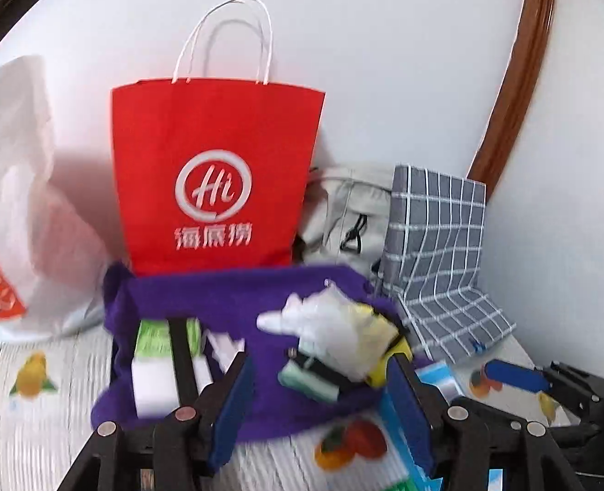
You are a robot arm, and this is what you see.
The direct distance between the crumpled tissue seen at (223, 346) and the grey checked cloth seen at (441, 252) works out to 36 cm.
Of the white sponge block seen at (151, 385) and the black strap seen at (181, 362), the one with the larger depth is the black strap.
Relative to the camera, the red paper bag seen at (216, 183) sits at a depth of 30 cm.
